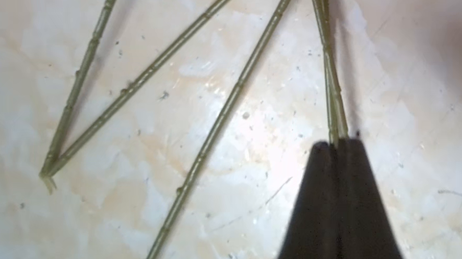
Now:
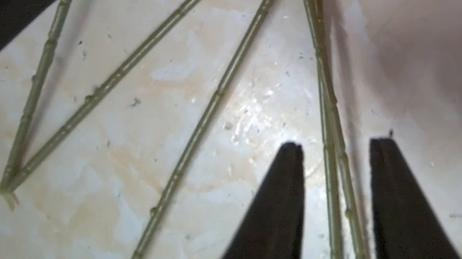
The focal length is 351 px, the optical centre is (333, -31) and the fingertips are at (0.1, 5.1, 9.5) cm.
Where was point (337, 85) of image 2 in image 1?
[341, 77]
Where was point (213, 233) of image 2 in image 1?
[231, 212]
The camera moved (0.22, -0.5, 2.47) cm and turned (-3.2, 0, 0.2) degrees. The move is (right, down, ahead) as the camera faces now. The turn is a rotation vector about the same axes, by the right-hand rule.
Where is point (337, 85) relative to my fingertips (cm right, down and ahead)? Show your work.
Same point in image 1: (341, 77)
Lens distortion: small
With the camera's turn undone = (341, 77) rotated by (3.2, 0, -0.2) degrees = (341, 56)
Disparity in y = 56 - 85 = -29 px
Pixels from centre = 56 - (-31) = 87 px
Depth = (focal length · move down - pixels from centre · move ahead) / disparity = (351 · (-0.5) - 87 · 2.47) / (-29) = (-175.5 - 214.89) / (-29) = -390.39 / (-29) = 13.5 cm
Right of the camera ≈ 0.2 cm
Down from the camera ≈ 4.2 cm
Offset = (right, down, depth) - fingertips = (0.2, 4.2, 13.5) - (0.1, 5.1, 9.5) = (0.1, -0.9, 4.0) cm
If I closed now, would that point be between the fingertips? no
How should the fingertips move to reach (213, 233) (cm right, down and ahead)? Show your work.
Same point in image 1: (231, 212)
Lens distortion: small
With the camera's turn undone = (231, 212) rotated by (3.2, 0, -0.2) degrees = (235, 184)
Disparity in y = 184 - 233 = -49 px
Pixels from centre = 184 - (-31) = 215 px
Depth = (focal length · move down - pixels from centre · move ahead) / disparity = (351 · (-0.5) - 215 · 2.47) / (-49) = (-175.5 - 531.05) / (-49) = -706.55 / (-49) = 14.4 cm
Right of the camera ≈ -4.9 cm
Down from the camera ≈ 10.2 cm
Offset = (right, down, depth) - fingertips = (-4.9, 10.2, 14.4) - (0.1, 5.1, 9.5) = (-5.0, 5.1, 4.9) cm
If I closed now, would that point be between the fingertips? no
